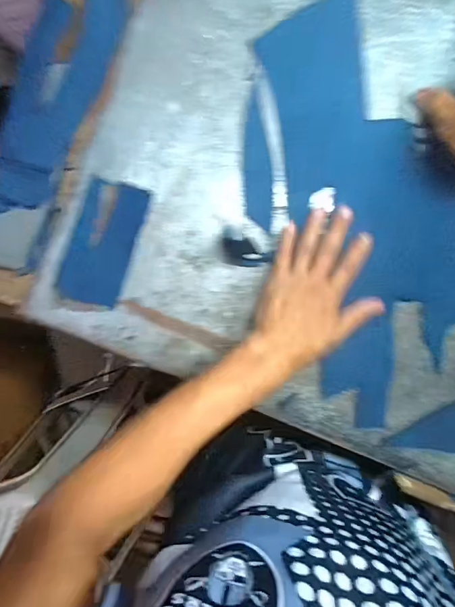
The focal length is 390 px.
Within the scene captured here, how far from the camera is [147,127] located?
423 millimetres

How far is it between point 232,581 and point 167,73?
0.451 meters

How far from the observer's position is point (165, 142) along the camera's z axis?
0.426 m

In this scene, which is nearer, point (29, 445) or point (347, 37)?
point (347, 37)

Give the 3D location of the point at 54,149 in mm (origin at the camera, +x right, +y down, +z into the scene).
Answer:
(-186, -165, 421)

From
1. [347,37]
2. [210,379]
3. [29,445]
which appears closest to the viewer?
[210,379]

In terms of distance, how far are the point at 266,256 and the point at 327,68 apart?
0.205 metres

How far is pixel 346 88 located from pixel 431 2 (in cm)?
11.6

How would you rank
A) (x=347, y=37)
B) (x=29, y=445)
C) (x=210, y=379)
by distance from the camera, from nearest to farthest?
(x=210, y=379) < (x=347, y=37) < (x=29, y=445)

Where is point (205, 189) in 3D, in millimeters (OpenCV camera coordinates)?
(-24, -124, 427)

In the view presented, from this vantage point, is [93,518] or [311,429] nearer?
[93,518]

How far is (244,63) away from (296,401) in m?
0.365

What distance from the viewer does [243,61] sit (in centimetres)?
41.2

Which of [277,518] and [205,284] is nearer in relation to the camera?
[277,518]

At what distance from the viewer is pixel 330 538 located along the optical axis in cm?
27.7

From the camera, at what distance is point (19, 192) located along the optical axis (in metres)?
0.423

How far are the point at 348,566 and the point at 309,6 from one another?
494 millimetres

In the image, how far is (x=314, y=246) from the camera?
1.348 feet

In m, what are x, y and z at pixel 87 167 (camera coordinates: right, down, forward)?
(-0.152, -0.147, 0.427)

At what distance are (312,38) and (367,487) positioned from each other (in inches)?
19.87

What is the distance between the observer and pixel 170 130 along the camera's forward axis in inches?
16.71

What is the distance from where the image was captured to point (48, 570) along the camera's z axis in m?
0.256

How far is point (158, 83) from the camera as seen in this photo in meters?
0.418
